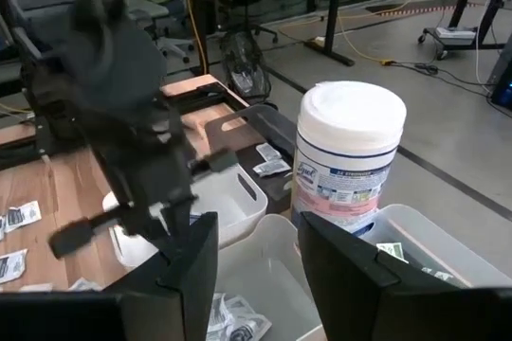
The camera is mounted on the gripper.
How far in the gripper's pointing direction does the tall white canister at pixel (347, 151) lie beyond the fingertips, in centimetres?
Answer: Approx. 18.8 centimetres
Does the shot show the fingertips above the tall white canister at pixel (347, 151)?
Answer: No
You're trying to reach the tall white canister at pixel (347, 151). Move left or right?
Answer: Right
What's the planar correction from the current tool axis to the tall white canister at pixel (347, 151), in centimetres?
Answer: 9.9 centimetres to the right / 3.1 centimetres down
